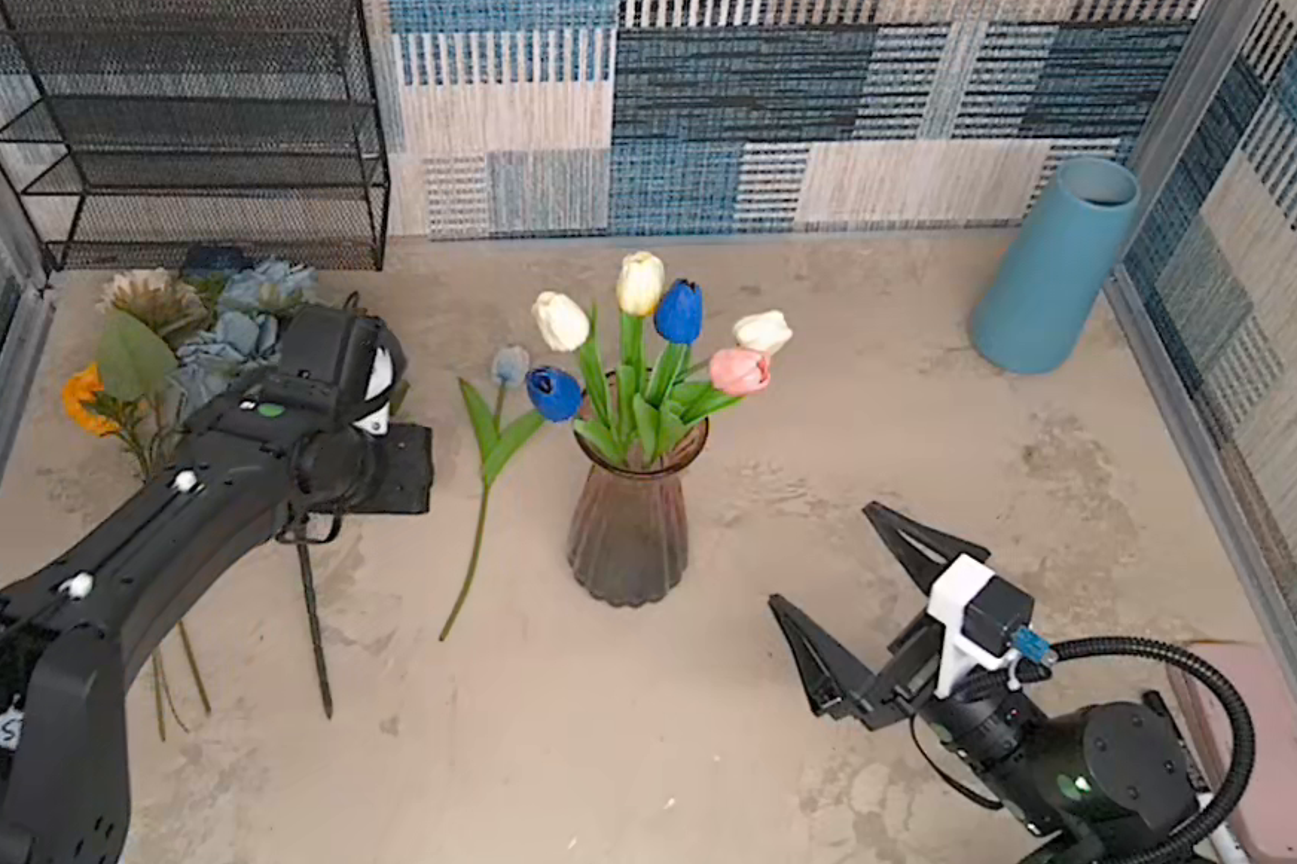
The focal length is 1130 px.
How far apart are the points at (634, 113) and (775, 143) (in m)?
0.159
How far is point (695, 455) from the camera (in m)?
0.803
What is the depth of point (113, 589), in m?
0.510
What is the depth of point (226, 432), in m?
0.645
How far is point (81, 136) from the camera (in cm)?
112.5
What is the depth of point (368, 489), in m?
0.804
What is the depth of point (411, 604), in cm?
96.5
